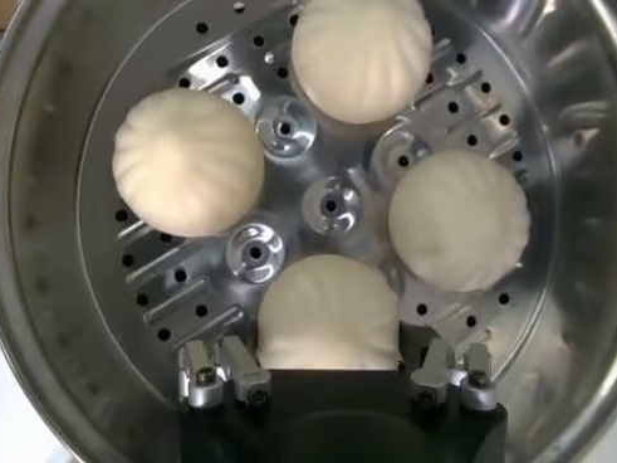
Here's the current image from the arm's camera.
### Let me know the depth of the point at [598, 186].
(A) 20 centimeters (B) 41 centimeters (C) 14 centimeters (D) 29 centimeters
(A) 20 centimeters

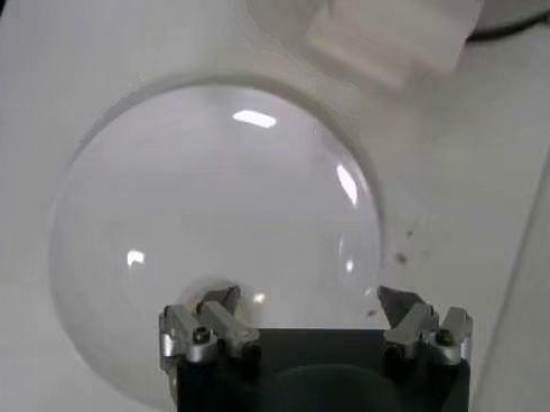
### Let me know the depth of the point at [70, 281].
(A) 21 centimeters (B) 34 centimeters (C) 13 centimeters (D) 8 centimeters
(B) 34 centimeters

